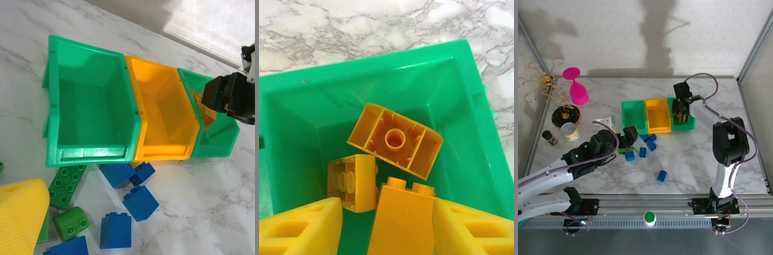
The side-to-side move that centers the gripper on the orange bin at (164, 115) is 23mm to the right.
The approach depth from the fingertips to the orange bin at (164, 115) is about 325mm.
